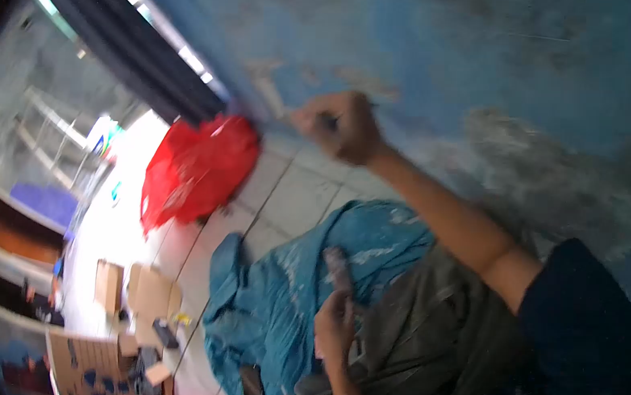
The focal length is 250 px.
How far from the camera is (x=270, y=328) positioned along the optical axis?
0.563 metres

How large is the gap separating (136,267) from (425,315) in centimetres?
117.5

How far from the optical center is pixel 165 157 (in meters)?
0.888

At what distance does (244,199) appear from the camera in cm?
81.0

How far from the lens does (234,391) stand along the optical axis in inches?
21.42

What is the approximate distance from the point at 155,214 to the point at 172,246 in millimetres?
151

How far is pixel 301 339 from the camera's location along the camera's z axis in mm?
518

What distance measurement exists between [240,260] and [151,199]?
1.860 ft

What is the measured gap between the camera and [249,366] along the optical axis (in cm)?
54.7

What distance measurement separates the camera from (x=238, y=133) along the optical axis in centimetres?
82.3

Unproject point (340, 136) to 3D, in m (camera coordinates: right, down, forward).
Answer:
(0.022, -0.057, 0.226)

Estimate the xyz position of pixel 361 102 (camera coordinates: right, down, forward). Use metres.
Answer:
(0.046, -0.097, 0.240)

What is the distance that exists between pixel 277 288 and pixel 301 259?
101 mm

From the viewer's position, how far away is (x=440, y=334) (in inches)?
12.15

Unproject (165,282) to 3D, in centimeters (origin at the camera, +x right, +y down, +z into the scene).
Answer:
(-60.9, 32.5, 82.4)

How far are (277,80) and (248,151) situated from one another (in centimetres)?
32.8

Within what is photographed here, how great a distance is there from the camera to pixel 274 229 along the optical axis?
28.00 inches
